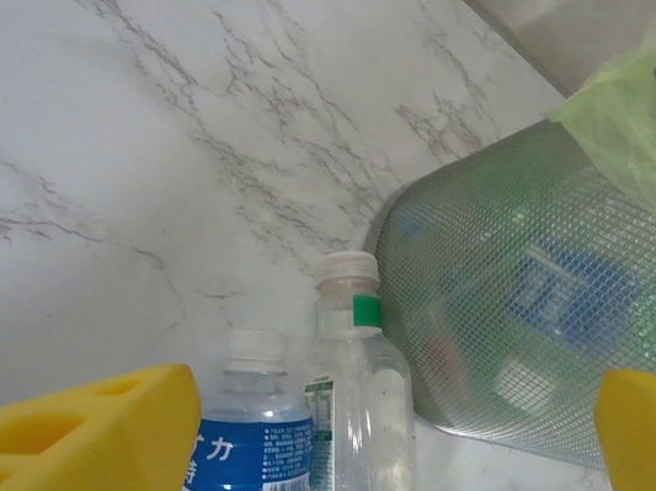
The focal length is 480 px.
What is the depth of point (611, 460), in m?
0.090
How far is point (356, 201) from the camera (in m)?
0.357
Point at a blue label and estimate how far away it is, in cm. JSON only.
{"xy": [248, 474], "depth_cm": 21.3}
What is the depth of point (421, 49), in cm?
43.3
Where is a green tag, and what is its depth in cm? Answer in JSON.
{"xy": [367, 314], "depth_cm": 29.1}
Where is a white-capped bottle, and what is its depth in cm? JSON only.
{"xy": [360, 396], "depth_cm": 26.8}
